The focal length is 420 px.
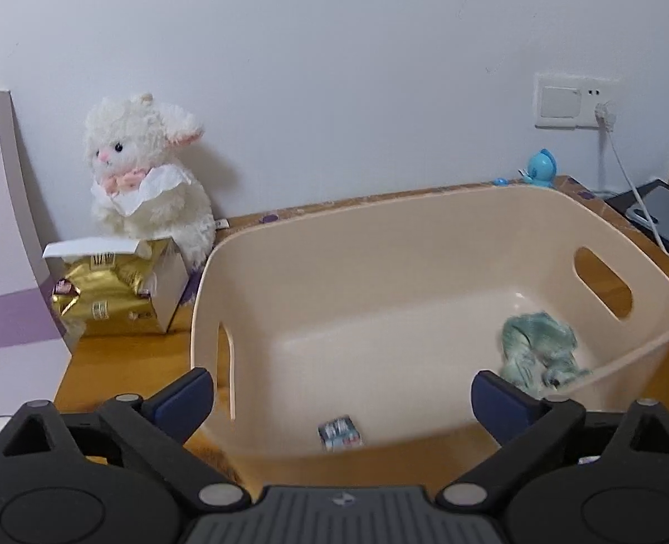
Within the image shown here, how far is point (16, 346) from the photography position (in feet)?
1.708

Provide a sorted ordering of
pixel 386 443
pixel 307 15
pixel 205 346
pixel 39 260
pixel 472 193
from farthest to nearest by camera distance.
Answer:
pixel 39 260 > pixel 307 15 > pixel 472 193 > pixel 205 346 > pixel 386 443

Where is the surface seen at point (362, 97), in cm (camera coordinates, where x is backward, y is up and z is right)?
(-51.6, 23.1, 3.7)

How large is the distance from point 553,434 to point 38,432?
0.117m

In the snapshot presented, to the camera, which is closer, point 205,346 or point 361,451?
point 361,451

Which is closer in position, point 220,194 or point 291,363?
point 291,363

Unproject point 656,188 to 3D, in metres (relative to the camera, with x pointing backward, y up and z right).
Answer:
(-0.599, 0.160, 0.604)

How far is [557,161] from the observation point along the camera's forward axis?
0.601 metres

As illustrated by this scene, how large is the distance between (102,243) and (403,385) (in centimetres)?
30.5

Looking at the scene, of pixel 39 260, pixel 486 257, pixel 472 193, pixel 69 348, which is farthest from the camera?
pixel 69 348

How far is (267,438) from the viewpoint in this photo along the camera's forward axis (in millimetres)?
277

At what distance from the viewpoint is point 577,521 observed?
0.046 meters

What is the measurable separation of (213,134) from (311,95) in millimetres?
139

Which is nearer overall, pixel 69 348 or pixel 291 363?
pixel 291 363

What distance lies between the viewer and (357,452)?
0.151 m

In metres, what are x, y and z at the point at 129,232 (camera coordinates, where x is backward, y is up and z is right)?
(-0.436, 0.045, -0.235)

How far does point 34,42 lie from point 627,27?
2.943 feet

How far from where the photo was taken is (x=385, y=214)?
12.58 inches

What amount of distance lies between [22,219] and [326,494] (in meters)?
0.601

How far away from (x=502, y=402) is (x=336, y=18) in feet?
1.622

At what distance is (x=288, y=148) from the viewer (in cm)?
54.4

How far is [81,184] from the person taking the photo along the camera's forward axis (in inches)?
20.43

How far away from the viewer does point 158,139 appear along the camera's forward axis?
0.422 meters
